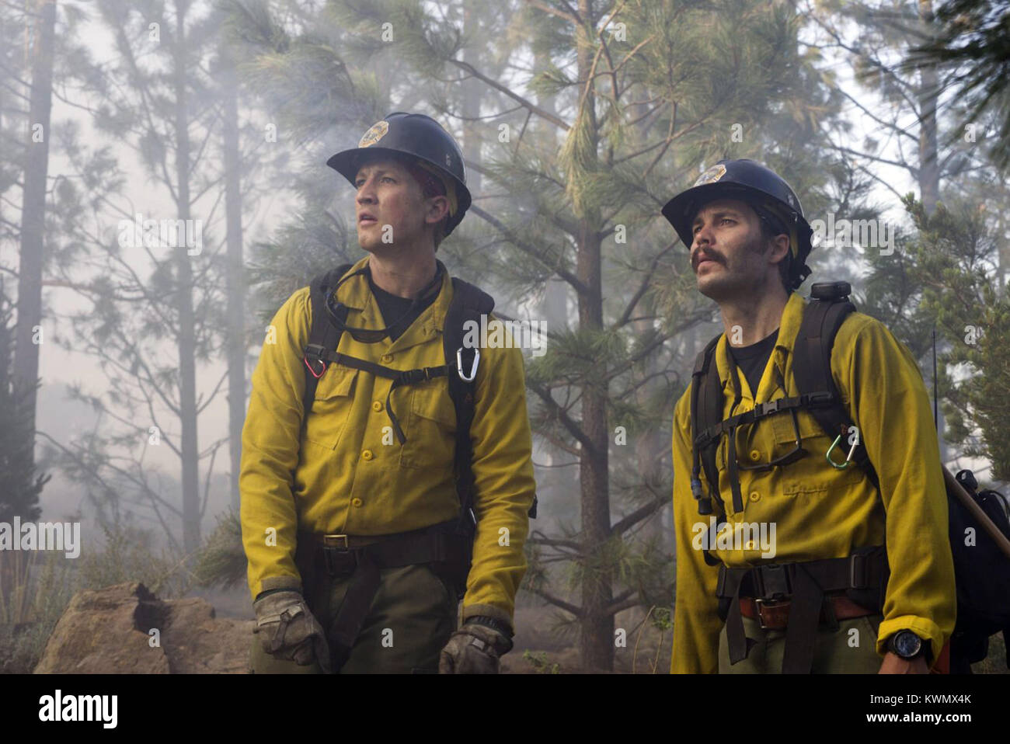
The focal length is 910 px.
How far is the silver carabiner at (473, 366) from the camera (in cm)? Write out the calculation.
Edges: (473, 349), (473, 381)
Actual span ≈ 11.5 cm
Apparent span = 381 - 349 = 32 px
Depth = focal length × actual span / apparent span = 910 × 11.5 / 32 = 327.0 cm
